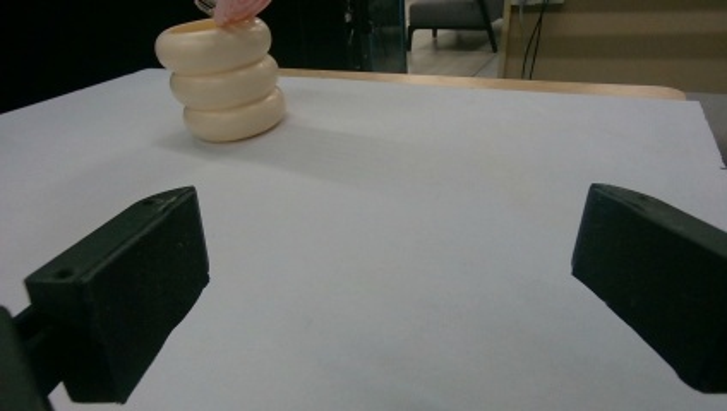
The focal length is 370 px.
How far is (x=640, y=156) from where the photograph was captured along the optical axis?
25.6cm

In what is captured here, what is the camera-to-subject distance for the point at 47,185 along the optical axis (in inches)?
12.58

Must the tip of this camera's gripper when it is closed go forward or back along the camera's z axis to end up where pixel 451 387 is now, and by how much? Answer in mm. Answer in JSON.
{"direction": "forward", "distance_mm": 25}

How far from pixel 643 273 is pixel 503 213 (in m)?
0.150

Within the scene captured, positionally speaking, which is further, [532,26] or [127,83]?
[532,26]

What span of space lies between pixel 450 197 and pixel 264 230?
4.76 inches

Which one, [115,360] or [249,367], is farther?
[249,367]

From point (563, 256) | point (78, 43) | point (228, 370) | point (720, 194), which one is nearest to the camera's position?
point (228, 370)

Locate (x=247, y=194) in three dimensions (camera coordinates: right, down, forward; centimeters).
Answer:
(-8.6, -0.8, 27.7)

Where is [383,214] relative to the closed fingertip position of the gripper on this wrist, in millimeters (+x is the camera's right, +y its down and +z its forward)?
(4, 0, 124)

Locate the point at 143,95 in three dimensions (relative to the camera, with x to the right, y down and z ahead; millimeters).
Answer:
(-316, -158, 533)

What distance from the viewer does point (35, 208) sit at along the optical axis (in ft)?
0.953

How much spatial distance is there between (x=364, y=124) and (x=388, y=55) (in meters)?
1.707

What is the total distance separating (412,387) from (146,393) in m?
0.109

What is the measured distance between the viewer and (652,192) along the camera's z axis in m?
0.221

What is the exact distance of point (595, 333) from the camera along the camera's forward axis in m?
0.148

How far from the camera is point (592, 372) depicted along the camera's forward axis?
0.445ft

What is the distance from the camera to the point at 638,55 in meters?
1.211

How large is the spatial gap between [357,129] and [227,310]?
0.218 m

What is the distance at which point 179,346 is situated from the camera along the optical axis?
170mm

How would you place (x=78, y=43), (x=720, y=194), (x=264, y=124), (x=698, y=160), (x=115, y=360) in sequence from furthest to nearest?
1. (x=78, y=43)
2. (x=264, y=124)
3. (x=698, y=160)
4. (x=720, y=194)
5. (x=115, y=360)

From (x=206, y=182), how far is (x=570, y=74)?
1.438 metres

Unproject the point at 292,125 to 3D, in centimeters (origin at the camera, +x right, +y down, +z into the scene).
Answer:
(-7.2, -8.0, 37.8)

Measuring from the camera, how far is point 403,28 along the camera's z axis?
6.800ft

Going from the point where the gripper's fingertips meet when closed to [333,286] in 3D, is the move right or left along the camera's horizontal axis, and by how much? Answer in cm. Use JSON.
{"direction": "left", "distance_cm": 2.4}

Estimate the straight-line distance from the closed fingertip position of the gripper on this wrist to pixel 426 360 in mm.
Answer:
69

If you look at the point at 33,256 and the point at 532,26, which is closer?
the point at 33,256
